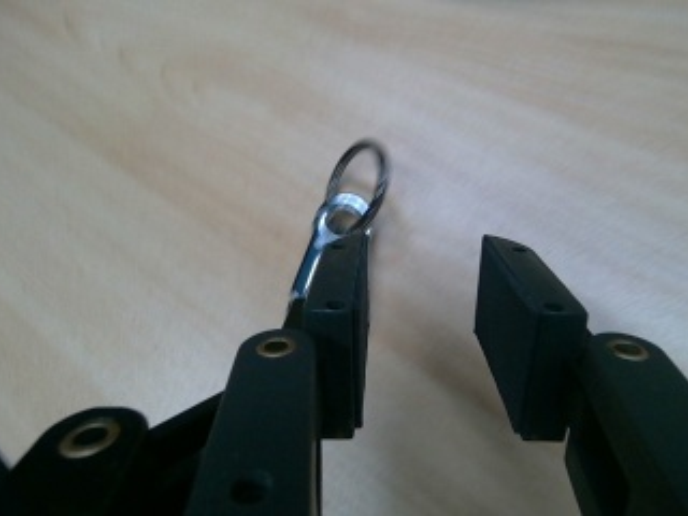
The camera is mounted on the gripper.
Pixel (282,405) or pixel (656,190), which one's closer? Pixel (282,405).
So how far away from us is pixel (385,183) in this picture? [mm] About 151mm.
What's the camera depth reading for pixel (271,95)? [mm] About 181mm.
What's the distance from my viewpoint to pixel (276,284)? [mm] About 148mm.
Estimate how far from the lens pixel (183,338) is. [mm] About 149mm.
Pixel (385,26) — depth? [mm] About 179mm.
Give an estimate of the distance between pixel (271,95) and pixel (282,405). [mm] About 146mm.
